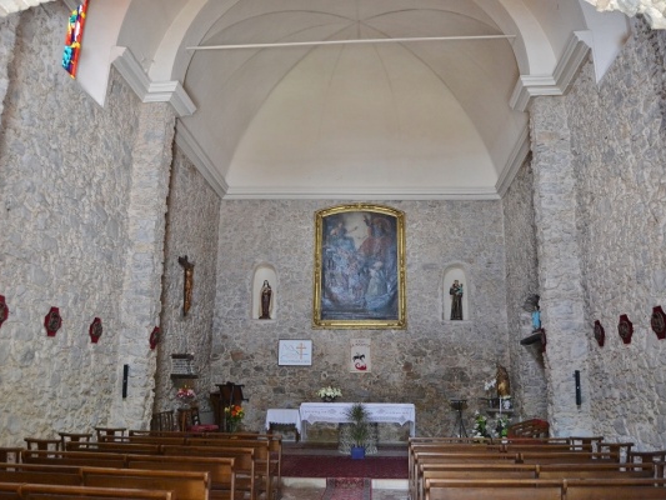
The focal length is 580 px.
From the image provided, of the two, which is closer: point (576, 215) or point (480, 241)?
point (576, 215)

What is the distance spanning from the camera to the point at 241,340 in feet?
45.5

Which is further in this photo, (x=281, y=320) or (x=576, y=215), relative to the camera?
(x=281, y=320)

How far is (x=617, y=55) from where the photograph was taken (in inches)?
275

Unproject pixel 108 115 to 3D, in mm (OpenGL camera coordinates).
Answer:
(-3312, 1978, -8588)

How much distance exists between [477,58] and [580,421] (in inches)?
303

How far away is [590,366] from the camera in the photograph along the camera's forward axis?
26.5 ft

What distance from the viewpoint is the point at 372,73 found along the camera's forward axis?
14.2m

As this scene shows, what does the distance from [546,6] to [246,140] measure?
8019 millimetres

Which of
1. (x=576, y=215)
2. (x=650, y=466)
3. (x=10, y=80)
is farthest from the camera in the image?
(x=576, y=215)

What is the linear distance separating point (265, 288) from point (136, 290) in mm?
5542

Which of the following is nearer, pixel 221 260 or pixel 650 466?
pixel 650 466

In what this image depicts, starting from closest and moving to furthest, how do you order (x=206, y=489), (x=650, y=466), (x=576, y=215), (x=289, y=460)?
(x=206, y=489) < (x=650, y=466) < (x=576, y=215) < (x=289, y=460)

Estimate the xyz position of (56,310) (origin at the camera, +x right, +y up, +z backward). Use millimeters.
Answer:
(-3384, -743, -7151)

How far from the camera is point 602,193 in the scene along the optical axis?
7528 millimetres

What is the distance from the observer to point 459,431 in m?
12.9

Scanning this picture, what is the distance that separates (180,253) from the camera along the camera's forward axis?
38.4ft

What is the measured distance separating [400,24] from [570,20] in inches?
188

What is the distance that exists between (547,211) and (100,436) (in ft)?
22.6

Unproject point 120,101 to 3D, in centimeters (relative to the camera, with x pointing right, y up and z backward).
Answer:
(-328, 228, -899)

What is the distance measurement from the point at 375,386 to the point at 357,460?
3105 mm

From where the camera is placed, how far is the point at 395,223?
568 inches

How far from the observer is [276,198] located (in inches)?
574
